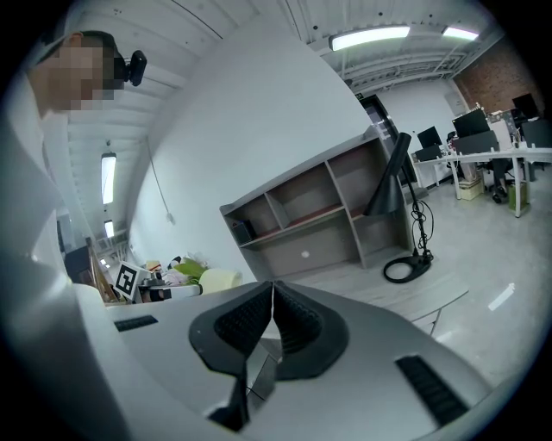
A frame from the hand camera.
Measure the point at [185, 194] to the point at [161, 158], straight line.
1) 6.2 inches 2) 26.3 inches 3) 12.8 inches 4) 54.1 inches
2
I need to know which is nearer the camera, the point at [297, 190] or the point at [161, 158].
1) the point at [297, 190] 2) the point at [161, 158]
1
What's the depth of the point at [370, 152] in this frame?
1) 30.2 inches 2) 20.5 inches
2
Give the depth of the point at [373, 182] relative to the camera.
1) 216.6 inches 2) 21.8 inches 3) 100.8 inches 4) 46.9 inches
2
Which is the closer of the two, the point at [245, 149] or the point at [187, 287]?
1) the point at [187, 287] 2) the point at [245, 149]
1
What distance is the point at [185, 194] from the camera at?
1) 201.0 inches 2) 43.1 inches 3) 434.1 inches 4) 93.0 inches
2
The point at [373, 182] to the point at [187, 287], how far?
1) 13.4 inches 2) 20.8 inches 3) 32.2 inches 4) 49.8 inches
3
